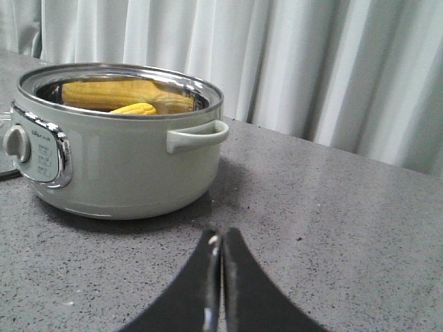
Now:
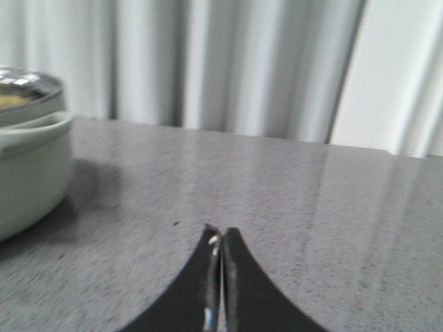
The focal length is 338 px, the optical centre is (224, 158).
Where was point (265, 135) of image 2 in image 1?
[404, 166]
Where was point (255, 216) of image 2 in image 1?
[382, 254]
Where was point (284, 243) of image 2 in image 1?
[412, 292]
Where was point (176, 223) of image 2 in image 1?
[299, 239]
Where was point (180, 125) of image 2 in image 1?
[311, 139]
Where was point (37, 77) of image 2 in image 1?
[203, 85]
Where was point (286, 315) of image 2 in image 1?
on the gripper
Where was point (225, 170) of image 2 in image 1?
[355, 196]
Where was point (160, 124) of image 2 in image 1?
[293, 135]
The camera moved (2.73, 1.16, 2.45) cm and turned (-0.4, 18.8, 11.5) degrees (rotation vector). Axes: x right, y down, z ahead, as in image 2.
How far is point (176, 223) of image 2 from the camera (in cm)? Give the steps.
In image 1: (299, 239)
Lens distortion: small
Without the rotation = (299, 239) rotated by (0.4, -18.8, -11.5) degrees = (201, 229)
Shift in x = 201 - 176 = 25 px
Pixels from centre = 201 - 224 = -23 px
Depth = (focal length * move right - pixels from centre * move ahead) / shift = (338 * 2.73 - (-23) * 2.45) / 25 = (922.74 - (-56.35)) / 25 = 979.09 / 25 = 39.2 cm
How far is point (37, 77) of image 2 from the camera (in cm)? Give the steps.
In image 1: (203, 85)
Lens distortion: small
Without the rotation = (203, 85) rotated by (0.4, -18.8, -11.5) degrees = (69, 94)
Shift in x = 69 - 37 = 32 px
Pixels from centre = 69 - 224 = -155 px
Depth = (focal length * move right - pixels from centre * move ahead) / shift = (338 * 2.73 - (-155) * 2.45) / 32 = (922.74 - (-379.75)) / 32 = 1302.49 / 32 = 40.7 cm
